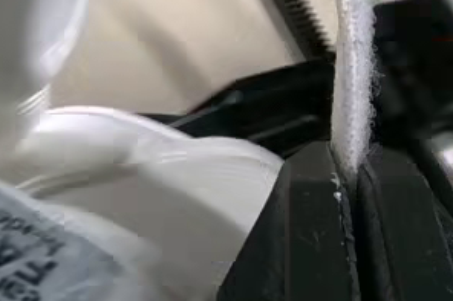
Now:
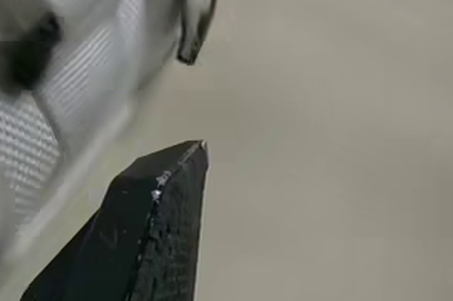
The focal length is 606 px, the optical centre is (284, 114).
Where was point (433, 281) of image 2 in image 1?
out of view
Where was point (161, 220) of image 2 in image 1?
on the gripper
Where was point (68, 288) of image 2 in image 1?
on the gripper
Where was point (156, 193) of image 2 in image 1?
on the gripper
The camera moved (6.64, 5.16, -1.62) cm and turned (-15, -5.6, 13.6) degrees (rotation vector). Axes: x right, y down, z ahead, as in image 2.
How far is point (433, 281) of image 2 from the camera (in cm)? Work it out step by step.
In image 1: out of view, so can't triangulate
Depth ≈ 17.3 cm
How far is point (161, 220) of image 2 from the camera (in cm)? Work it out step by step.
In image 1: it moves with the camera, so can't triangulate
Depth ≈ 7.7 cm
